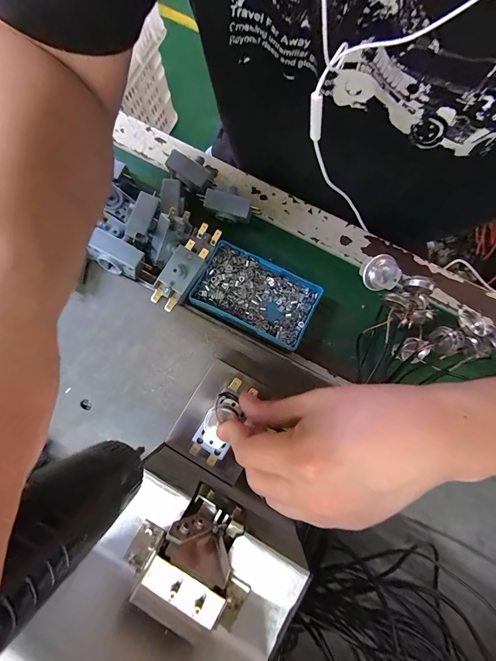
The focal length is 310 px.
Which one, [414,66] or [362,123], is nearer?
[414,66]

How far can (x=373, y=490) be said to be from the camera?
0.16 m

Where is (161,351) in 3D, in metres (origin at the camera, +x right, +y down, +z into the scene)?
(-0.080, 0.019, 0.285)

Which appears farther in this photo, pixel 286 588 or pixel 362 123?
pixel 362 123

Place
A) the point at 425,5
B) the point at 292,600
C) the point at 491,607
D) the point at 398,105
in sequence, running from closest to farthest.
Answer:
the point at 425,5 → the point at 292,600 → the point at 398,105 → the point at 491,607

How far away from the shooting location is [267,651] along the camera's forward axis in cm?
18.4

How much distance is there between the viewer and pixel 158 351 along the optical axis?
0.28 m

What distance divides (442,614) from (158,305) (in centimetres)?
35.1

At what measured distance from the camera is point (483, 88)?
0.19m

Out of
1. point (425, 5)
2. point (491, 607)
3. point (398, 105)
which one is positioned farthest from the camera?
point (491, 607)

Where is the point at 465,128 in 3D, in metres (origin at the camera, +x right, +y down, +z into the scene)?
(0.147, -0.136, 0.210)

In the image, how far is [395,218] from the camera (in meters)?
0.32

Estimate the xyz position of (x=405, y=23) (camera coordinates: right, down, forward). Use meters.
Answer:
(0.086, -0.169, 0.171)

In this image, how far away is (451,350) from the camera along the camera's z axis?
11.59 inches

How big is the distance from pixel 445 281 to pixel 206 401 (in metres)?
0.28

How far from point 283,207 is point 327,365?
175mm

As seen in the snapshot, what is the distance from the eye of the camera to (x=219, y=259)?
12.30 inches

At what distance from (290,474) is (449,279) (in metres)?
0.28

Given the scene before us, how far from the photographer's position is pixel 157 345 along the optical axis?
0.29 metres

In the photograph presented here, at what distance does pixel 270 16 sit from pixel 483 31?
126 mm

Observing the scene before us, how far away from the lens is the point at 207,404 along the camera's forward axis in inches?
10.17

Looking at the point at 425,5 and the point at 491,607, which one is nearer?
the point at 425,5

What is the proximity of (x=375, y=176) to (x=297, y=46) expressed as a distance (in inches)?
5.71
